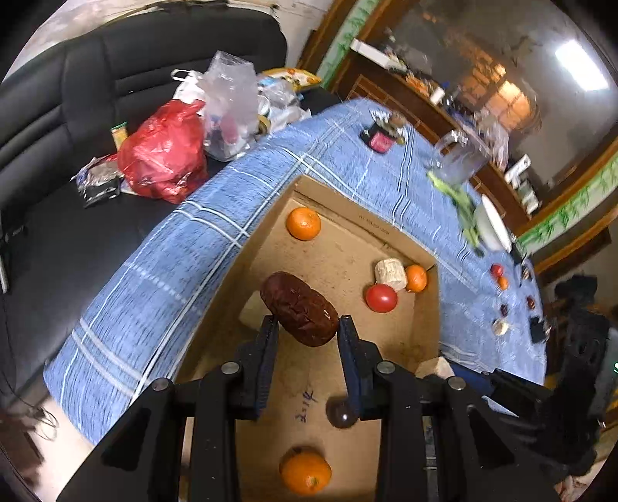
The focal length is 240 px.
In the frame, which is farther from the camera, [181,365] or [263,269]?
[263,269]

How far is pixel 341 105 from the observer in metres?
0.47

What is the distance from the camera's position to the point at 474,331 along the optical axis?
0.996 feet

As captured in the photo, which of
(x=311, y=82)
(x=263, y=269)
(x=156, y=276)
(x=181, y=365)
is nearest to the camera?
(x=181, y=365)

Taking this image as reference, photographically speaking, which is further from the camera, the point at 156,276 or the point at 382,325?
the point at 382,325

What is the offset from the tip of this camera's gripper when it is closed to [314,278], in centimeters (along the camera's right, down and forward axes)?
(0.7, -1.7, 9.6)

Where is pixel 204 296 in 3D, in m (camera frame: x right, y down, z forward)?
(-0.081, 0.029, 0.173)

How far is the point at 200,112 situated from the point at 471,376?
2.621 feet

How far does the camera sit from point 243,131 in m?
0.62

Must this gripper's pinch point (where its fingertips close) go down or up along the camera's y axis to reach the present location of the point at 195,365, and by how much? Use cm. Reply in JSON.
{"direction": "down", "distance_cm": 3.9}

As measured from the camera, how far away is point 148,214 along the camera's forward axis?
512mm

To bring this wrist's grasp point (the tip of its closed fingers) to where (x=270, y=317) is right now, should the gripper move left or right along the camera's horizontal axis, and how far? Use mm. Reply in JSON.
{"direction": "left", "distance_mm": 19}

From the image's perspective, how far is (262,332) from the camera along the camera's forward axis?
102 mm

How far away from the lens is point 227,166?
256 millimetres

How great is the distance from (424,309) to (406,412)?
0.747 feet

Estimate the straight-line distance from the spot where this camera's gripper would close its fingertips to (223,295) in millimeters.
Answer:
70

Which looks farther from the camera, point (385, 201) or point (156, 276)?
point (385, 201)

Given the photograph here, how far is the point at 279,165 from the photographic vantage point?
27.9 centimetres

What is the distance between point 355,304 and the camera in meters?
0.23

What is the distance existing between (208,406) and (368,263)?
237 millimetres

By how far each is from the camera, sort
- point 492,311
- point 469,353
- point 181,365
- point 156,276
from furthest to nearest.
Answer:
point 492,311 > point 469,353 > point 156,276 > point 181,365

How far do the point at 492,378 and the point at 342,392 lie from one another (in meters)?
0.13

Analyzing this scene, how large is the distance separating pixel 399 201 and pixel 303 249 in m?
0.20

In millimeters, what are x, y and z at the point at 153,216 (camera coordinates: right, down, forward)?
(-403, -115, 516)

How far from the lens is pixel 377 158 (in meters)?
0.41

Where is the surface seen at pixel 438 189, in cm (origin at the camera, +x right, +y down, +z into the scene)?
(29.4, -15.9, 46.4)

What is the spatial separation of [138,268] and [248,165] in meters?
0.17
